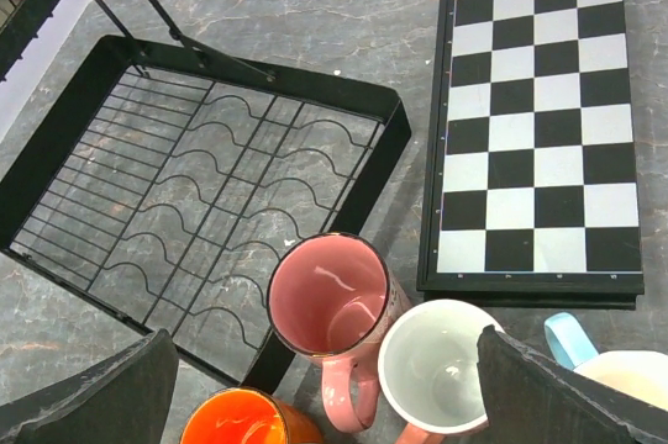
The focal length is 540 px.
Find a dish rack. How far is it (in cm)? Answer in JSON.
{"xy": [204, 156], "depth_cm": 56.7}
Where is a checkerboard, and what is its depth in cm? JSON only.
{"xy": [531, 212], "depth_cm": 40.9}
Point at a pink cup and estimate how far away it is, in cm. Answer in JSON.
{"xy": [338, 301], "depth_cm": 41.8}
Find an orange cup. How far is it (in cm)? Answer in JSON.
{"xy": [243, 424], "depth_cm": 40.8}
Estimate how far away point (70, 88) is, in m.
0.618
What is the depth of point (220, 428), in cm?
40.0
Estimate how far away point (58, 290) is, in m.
0.599
